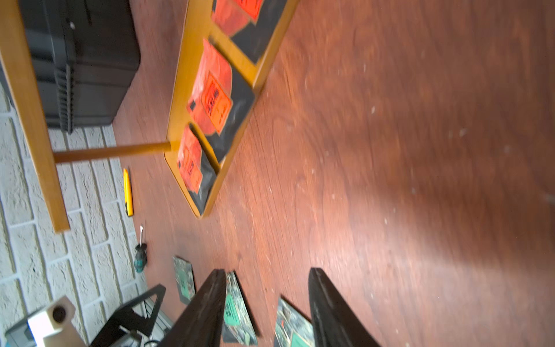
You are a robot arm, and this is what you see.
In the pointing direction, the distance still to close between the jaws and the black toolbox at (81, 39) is 0.278 meters.
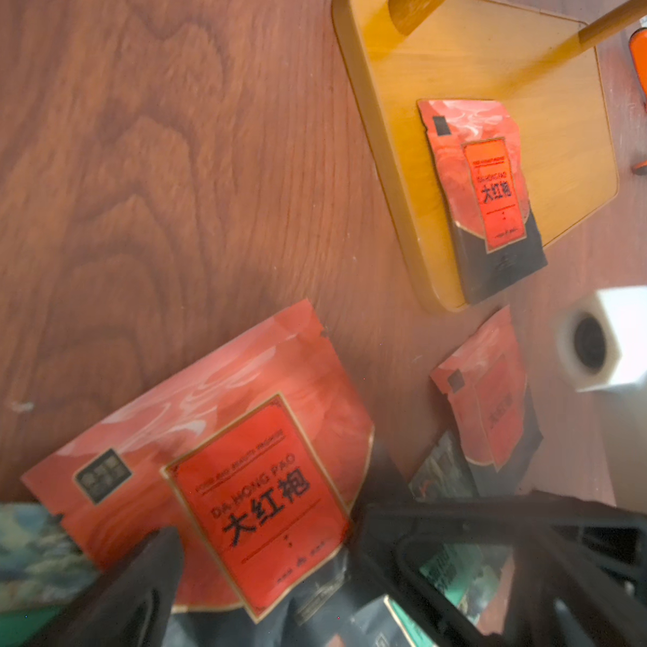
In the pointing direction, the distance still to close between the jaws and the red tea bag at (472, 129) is 0.140 meters.
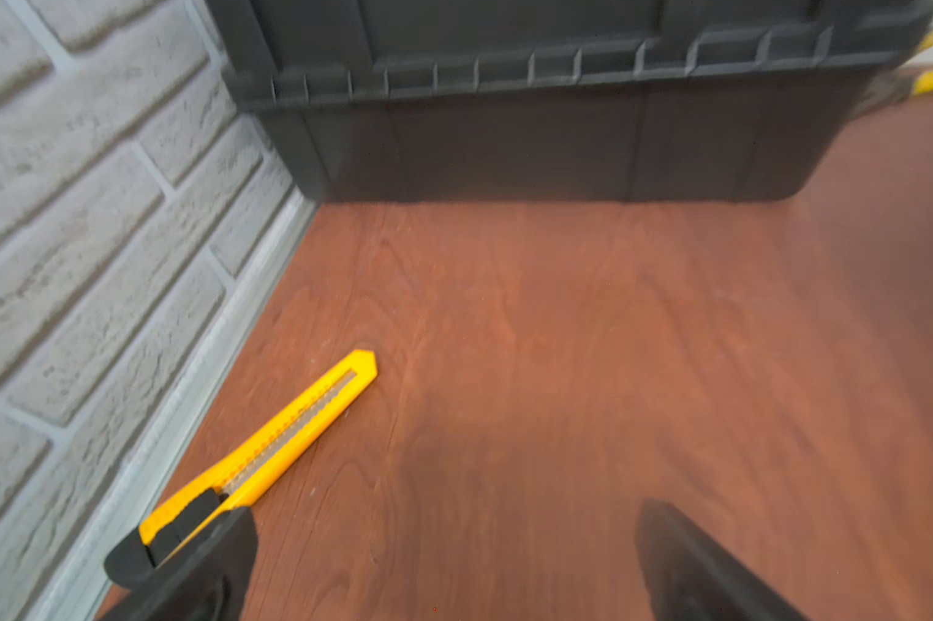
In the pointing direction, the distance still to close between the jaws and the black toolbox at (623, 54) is 0.200 meters.
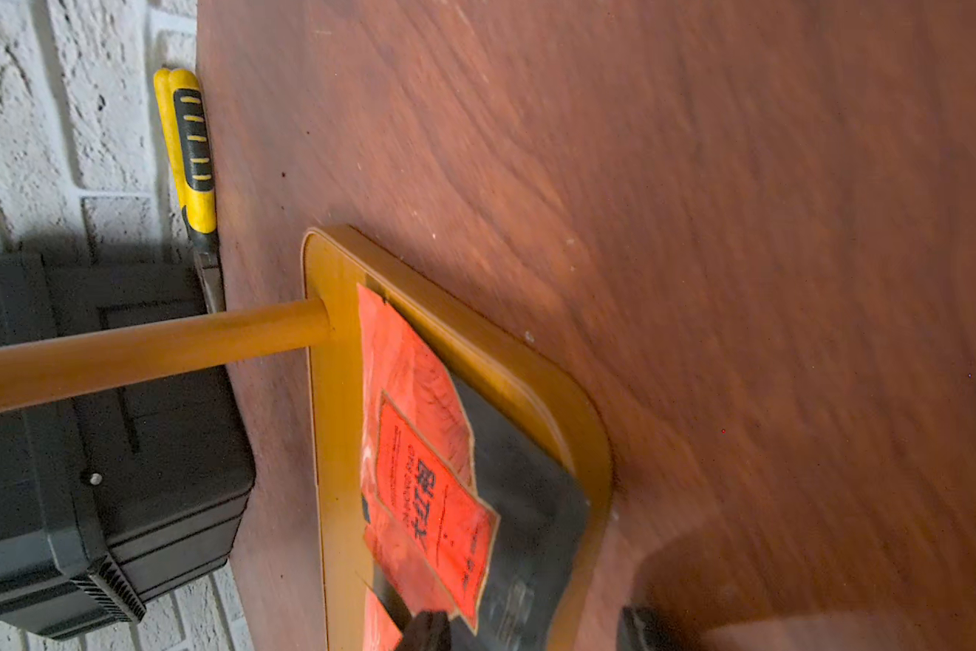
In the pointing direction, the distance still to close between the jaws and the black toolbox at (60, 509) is 0.161 meters.
